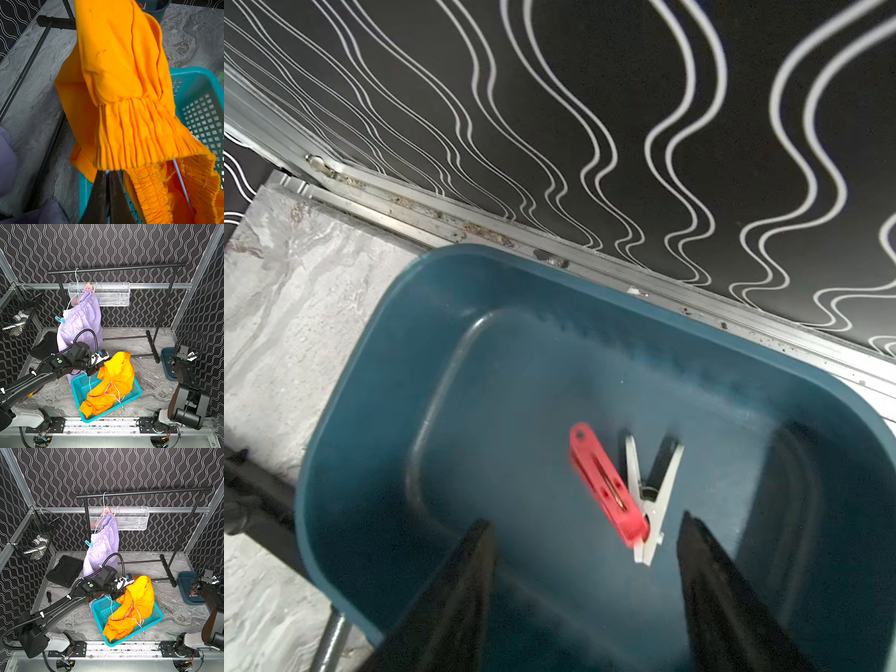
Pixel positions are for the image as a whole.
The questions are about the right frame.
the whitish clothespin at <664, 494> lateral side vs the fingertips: right
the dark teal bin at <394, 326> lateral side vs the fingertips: left
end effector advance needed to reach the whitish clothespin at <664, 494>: 7.7 centimeters
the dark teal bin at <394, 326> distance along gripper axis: 12.3 centimeters
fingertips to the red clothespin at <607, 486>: 10.3 centimeters
